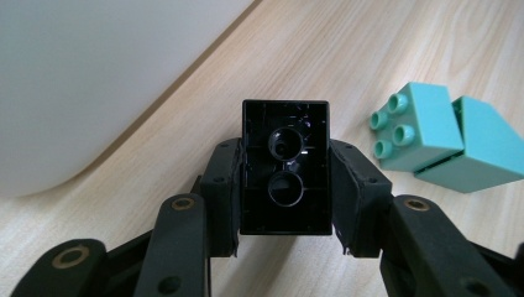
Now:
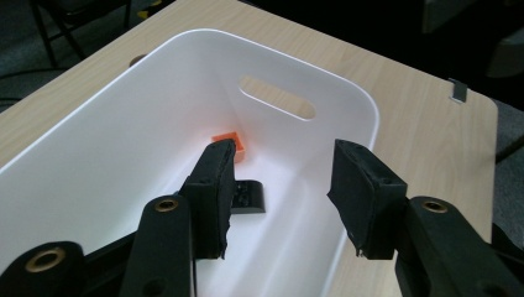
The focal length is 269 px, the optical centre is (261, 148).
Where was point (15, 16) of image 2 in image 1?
out of view
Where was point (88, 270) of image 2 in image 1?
on the gripper
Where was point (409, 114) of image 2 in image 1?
out of view
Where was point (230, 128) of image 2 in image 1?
out of view
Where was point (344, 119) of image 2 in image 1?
out of view
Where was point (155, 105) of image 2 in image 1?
out of view
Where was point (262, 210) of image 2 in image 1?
out of view
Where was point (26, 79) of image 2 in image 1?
out of view
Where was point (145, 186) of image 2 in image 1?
out of view
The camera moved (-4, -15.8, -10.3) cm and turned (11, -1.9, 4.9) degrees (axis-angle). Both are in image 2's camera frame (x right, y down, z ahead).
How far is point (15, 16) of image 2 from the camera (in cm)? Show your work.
In image 1: out of view, so can't triangulate
Depth ≈ 148.0 cm
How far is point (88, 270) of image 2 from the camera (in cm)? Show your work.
In image 1: it moves with the camera, so can't triangulate
Depth ≈ 6.0 cm
